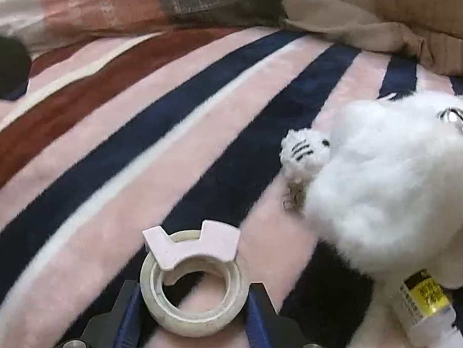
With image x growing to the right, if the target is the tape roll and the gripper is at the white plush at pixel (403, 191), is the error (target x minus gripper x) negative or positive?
negative
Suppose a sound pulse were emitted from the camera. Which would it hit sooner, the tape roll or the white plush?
the white plush
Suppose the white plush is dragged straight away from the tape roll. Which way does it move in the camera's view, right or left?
right
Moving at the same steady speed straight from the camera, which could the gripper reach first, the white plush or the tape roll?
the white plush
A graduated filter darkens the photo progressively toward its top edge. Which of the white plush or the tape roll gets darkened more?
the white plush
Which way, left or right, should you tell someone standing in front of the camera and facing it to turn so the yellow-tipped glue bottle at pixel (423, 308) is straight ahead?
left
